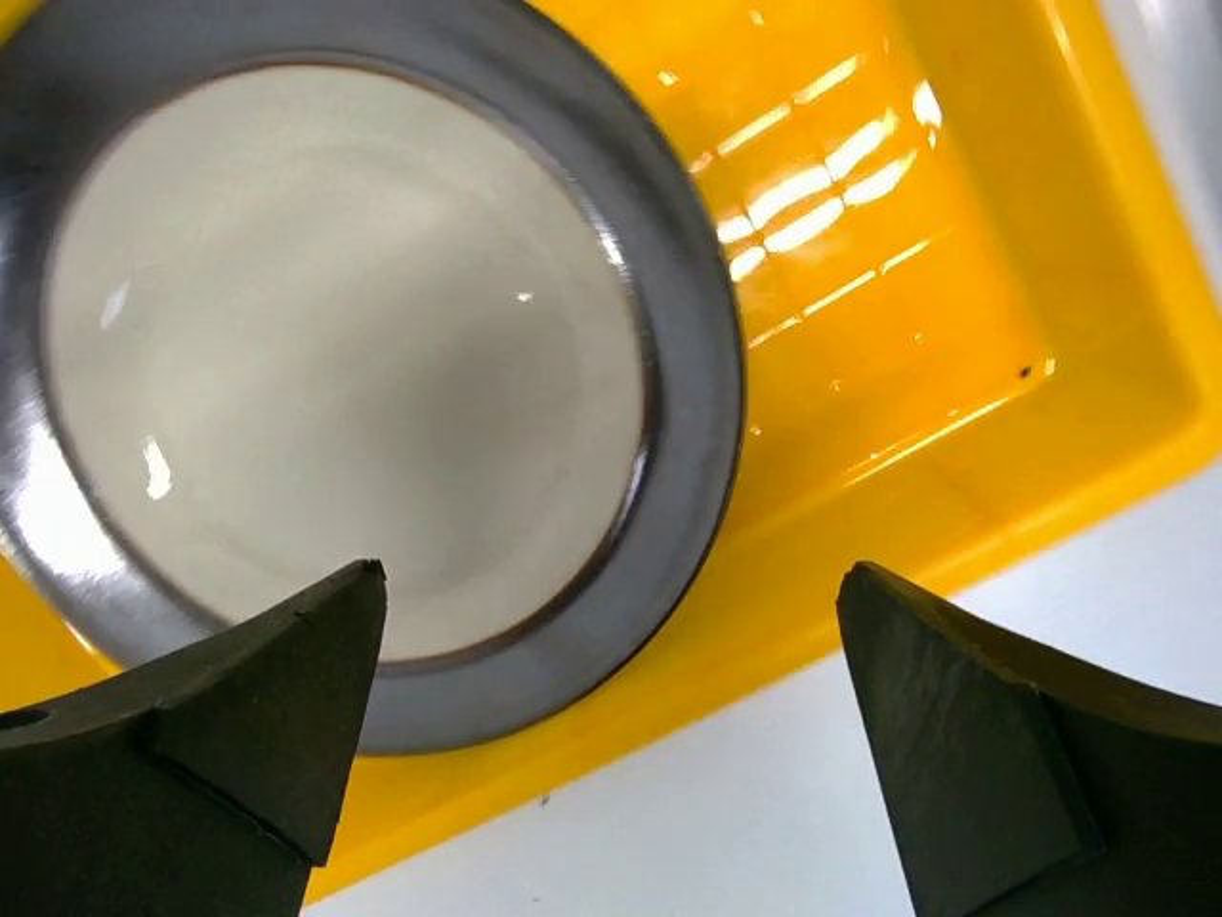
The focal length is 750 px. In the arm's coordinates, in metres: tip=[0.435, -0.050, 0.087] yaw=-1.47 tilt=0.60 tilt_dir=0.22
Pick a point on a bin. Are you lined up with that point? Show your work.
Bin: pixel (898, 325)
Spot straight below the gripper: (638, 455)
Gap right in the image ≈ 0.079 m
Gap up in the image ≈ 0.042 m
Image right, in the arm's axes = (cos(yaw), sin(yaw)) = (cos(-1.47), sin(-1.47)) = (0.101, -0.995)
Image up, in the arm's axes = (-sin(yaw), cos(yaw)) = (0.995, 0.101)
Move = gap right × image right + gap up × image up = 0.079 × (0.101, -0.995) + 0.042 × (0.995, 0.101) = (0.050, -0.074) m
Goal = tip + move = (0.435, -0.050) + (0.050, -0.074) = (0.485, -0.124) m
Distance to move = √(0.050² + (-0.074)²) = 0.089 m
Lined up (within 0.02 m)? 0.089 ≥ 0.02, so no
